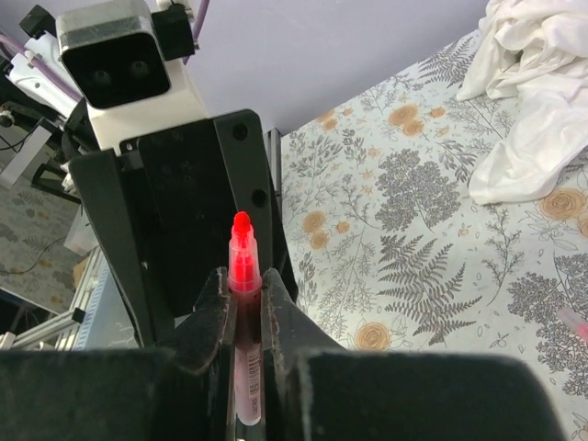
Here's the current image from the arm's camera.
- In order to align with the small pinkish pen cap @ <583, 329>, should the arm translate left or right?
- right
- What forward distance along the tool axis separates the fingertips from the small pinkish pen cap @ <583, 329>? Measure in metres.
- 0.059 metres
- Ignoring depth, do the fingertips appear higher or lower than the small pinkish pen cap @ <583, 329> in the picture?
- higher
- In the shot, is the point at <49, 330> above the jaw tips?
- no
